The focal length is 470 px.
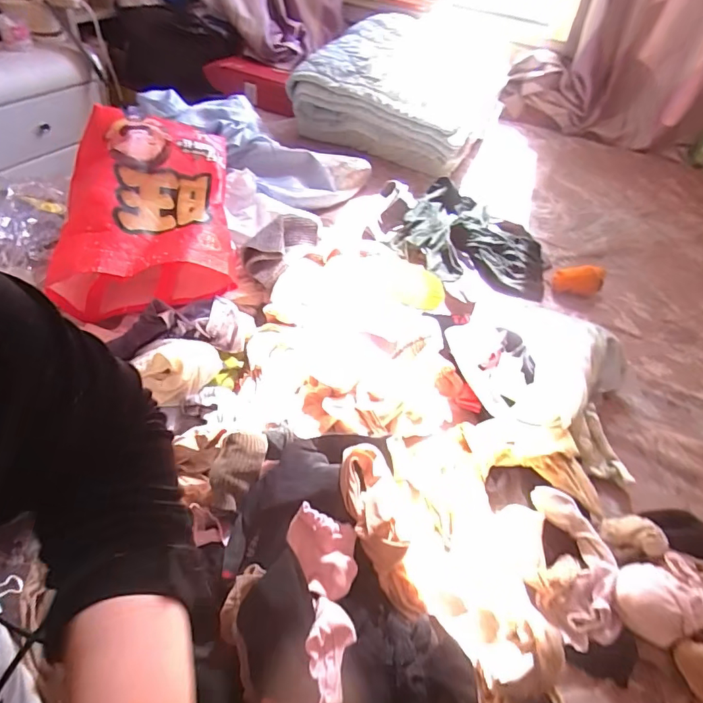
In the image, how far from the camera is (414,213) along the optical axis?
37.85 inches

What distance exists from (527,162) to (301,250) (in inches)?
33.05

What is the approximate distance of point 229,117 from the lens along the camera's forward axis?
3.129 ft

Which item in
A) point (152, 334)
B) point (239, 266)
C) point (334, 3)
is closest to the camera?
point (152, 334)

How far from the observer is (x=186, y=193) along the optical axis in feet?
2.288

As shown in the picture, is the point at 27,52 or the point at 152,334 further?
the point at 27,52

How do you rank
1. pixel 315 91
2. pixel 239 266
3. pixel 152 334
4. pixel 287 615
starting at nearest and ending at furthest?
pixel 287 615 < pixel 152 334 < pixel 239 266 < pixel 315 91

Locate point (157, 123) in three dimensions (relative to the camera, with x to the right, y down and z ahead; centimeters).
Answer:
(-30.9, -36.3, 71.6)

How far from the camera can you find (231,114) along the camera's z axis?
0.958 meters

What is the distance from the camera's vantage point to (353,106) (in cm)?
109.8

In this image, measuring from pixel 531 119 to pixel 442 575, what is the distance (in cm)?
139.4

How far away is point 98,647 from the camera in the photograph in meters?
0.227

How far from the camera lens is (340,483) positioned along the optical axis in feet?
1.530

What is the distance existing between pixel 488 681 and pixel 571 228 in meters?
0.933

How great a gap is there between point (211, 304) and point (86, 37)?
1.334 meters

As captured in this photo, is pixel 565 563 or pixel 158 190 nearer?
pixel 565 563

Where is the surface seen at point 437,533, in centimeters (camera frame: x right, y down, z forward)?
(9.4, 19.9, 54.3)

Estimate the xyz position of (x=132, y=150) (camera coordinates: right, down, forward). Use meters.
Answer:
(-0.340, -0.313, 0.699)

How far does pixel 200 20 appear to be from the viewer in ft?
4.282

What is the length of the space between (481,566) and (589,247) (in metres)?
0.786

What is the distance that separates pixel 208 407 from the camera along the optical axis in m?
0.565

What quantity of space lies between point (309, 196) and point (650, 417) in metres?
0.738
